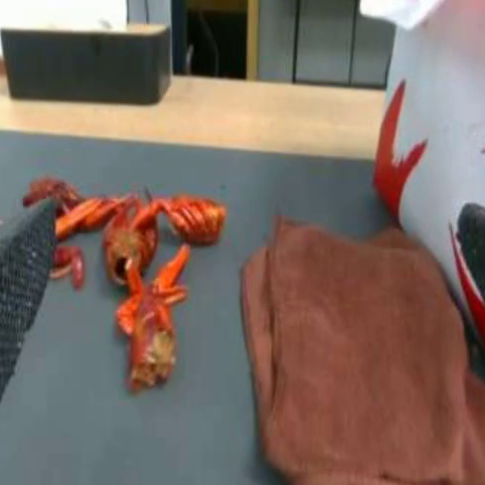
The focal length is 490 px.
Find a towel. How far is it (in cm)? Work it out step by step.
Pixel: (363, 350)
Endpoints: (262, 445), (462, 321)
Size in the image = sqrt((462 - 262)**2 + (445 - 321)**2) = 235 px
Physical size ~ 13.0 cm
Distance = focal length * physical size / size in the image = 490 * 13.0 / 235 = 27.1 cm
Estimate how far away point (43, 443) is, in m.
0.26
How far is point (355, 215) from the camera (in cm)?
46.0
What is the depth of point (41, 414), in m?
0.27
